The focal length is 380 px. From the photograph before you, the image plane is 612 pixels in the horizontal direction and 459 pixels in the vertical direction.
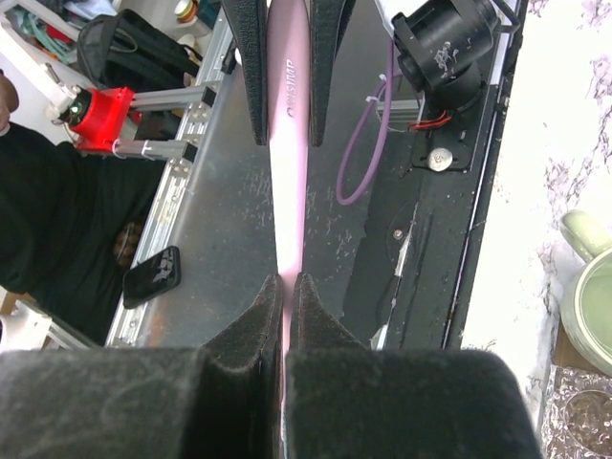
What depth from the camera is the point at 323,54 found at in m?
0.110

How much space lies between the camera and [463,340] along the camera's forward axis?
0.385 m

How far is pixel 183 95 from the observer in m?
0.743

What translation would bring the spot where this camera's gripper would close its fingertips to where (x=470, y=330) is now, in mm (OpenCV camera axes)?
(172, 82, 234)

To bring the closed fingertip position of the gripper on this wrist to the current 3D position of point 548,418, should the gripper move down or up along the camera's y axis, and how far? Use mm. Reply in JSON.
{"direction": "down", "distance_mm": 107}

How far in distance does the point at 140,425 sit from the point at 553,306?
0.406 metres

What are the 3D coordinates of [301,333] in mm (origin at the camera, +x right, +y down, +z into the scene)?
(-2, 23, 86)

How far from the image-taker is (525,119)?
0.409 meters

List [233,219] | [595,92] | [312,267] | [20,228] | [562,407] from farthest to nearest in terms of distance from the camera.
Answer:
1. [20,228]
2. [233,219]
3. [312,267]
4. [595,92]
5. [562,407]

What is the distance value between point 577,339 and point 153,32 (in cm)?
174.1

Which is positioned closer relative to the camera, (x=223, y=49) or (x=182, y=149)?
(x=182, y=149)

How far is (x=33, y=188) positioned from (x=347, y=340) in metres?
1.043

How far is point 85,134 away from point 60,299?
41.3 cm

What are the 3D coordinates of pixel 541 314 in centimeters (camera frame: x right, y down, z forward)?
(22.2, 7.8, 35.4)

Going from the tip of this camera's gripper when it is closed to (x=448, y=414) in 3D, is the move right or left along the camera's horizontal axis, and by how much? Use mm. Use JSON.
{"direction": "right", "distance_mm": 17}

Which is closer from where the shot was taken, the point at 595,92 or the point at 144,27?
the point at 595,92

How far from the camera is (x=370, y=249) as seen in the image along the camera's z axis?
0.466 m

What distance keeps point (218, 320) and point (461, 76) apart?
1.510 feet

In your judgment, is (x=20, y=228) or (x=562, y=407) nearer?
(x=562, y=407)

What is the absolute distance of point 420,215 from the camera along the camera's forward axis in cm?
44.3

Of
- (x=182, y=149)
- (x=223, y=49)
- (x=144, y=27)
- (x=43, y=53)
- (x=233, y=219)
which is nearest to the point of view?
(x=233, y=219)

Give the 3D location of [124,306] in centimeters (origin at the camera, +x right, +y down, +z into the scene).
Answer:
(-34.2, 13.8, 69.2)

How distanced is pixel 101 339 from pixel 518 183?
0.848 meters

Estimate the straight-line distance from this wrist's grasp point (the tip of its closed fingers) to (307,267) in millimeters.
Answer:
362

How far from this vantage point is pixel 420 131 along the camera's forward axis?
46.7 centimetres

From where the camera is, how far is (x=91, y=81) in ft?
5.150

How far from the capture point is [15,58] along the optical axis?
2.381 feet
